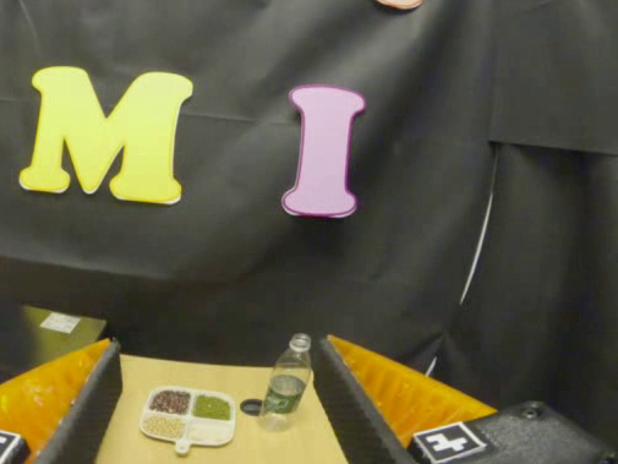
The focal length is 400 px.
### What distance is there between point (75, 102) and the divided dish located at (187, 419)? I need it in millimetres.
My estimate is 701 millimetres.

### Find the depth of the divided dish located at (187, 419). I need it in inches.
It's 21.7 inches away.

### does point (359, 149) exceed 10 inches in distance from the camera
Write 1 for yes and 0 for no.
1

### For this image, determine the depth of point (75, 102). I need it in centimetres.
Roughly 62.3 centimetres.

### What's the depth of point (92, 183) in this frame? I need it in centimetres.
That's 67.4 centimetres.

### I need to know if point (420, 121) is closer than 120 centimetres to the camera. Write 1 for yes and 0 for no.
1

